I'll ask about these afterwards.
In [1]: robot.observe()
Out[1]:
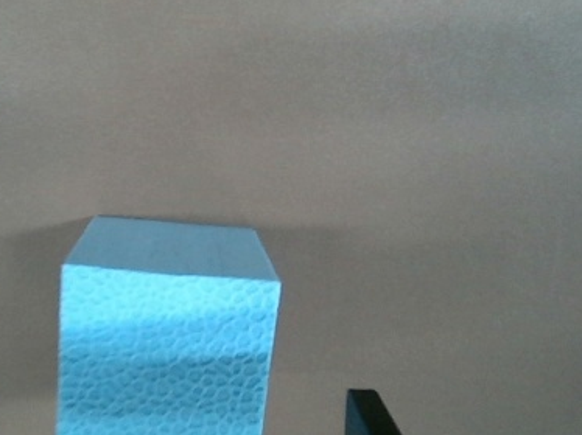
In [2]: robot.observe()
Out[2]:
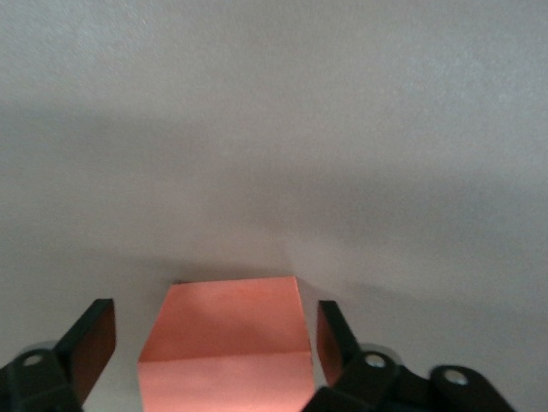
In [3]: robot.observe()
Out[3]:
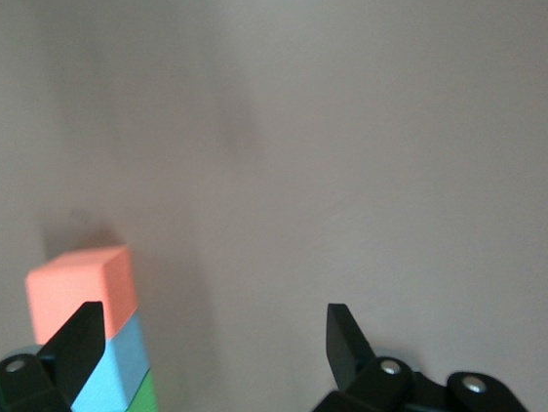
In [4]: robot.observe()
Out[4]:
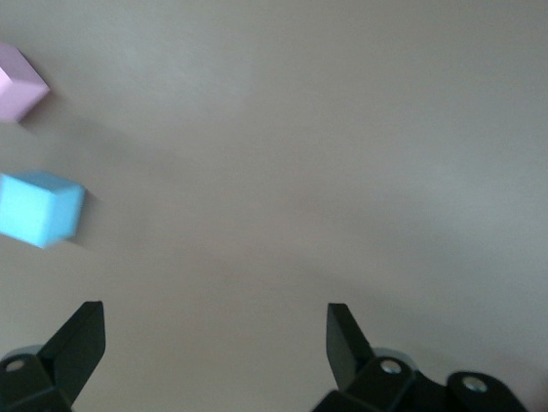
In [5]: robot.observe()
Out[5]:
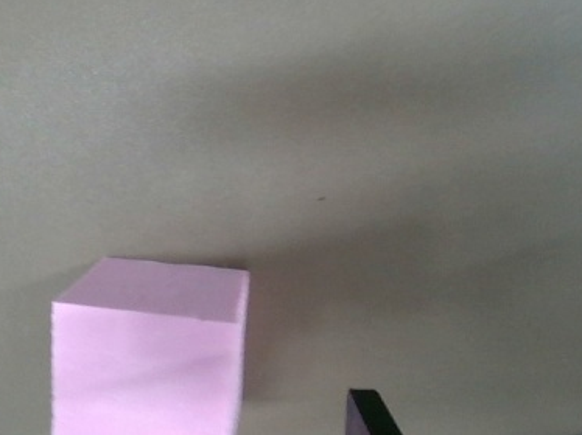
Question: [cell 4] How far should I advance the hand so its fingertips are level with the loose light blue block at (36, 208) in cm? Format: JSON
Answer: {"answer_cm": 22.7}

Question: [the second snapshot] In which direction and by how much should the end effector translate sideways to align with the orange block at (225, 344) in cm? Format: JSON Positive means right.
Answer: {"right_cm": 0.5}

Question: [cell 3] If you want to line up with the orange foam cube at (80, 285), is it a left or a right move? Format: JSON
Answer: {"answer": "left"}

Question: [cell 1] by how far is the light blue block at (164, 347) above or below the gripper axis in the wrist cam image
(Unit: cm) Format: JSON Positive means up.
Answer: {"up_cm": 2.0}

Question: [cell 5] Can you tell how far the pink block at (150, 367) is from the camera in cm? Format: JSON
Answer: {"answer_cm": 20.2}

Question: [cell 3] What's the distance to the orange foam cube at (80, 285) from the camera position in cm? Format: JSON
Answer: {"answer_cm": 28.8}

